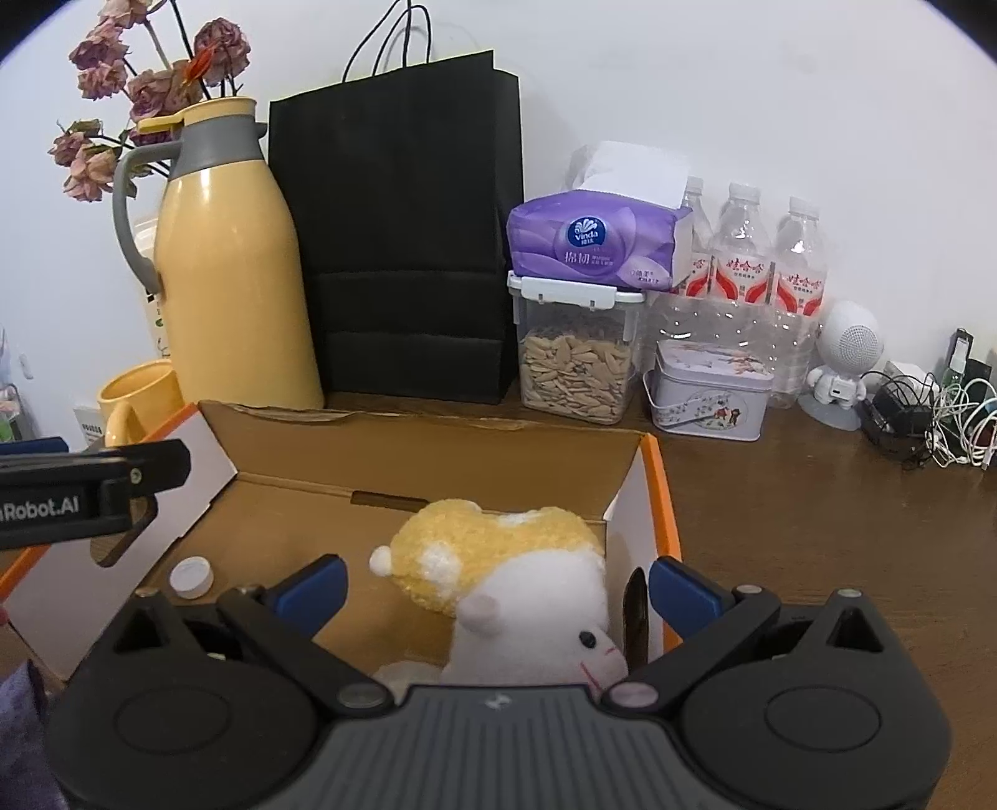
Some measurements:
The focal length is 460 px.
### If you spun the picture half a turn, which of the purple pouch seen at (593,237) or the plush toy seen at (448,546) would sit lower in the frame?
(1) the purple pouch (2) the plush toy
1

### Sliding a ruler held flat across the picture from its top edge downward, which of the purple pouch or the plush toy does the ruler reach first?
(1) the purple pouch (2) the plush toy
1

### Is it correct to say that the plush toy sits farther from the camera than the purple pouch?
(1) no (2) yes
1

